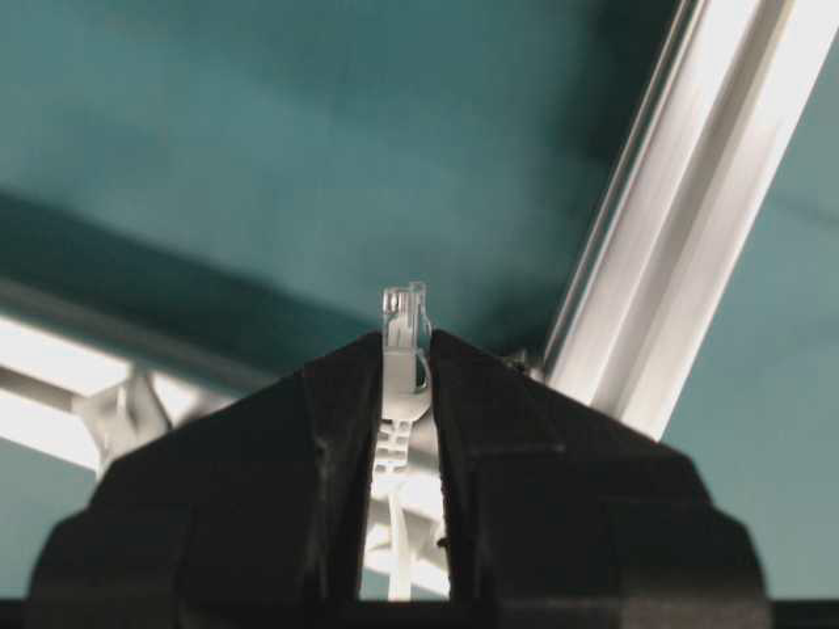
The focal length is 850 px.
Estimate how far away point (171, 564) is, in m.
0.070
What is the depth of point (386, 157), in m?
0.223
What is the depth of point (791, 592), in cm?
23.9
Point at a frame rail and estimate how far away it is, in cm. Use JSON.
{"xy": [695, 223], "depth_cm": 19.5}
